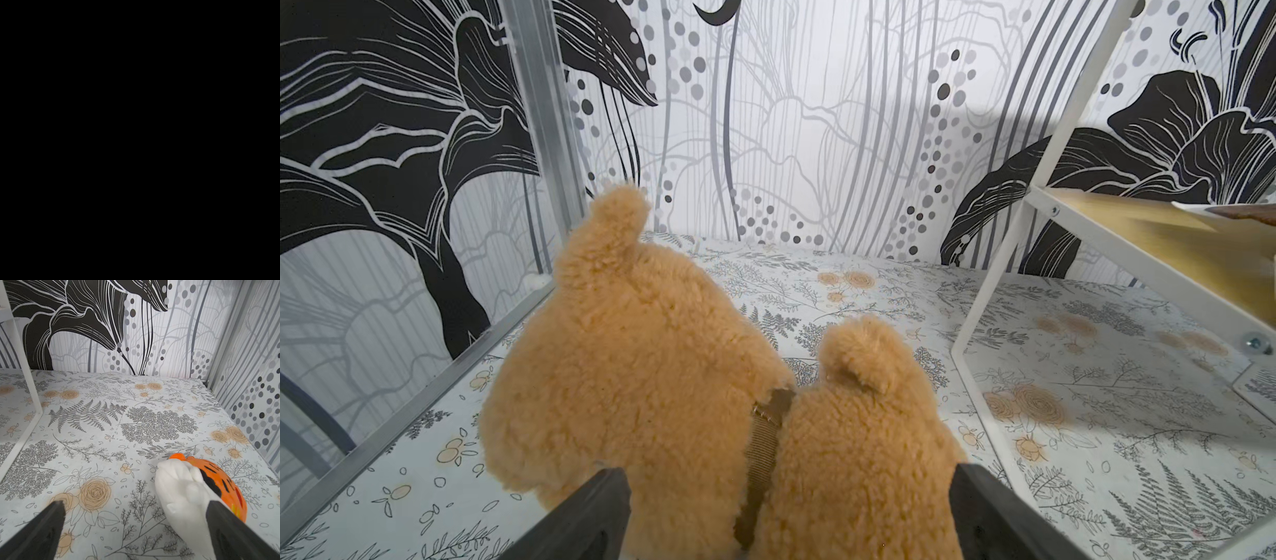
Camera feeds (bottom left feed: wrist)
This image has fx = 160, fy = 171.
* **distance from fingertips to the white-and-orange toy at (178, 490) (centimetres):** 6.8
